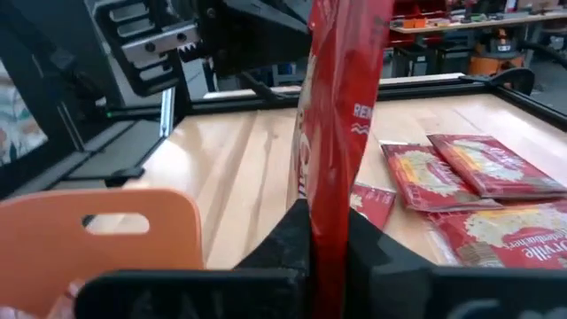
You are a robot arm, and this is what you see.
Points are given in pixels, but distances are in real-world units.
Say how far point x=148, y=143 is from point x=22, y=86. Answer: around 233.9 cm
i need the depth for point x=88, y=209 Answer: around 23.0 cm
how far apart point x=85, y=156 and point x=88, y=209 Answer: around 291.7 cm
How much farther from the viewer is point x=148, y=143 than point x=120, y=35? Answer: around 41.6 cm
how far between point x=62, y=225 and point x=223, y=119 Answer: around 45.9 cm
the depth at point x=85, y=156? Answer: around 261.6 cm
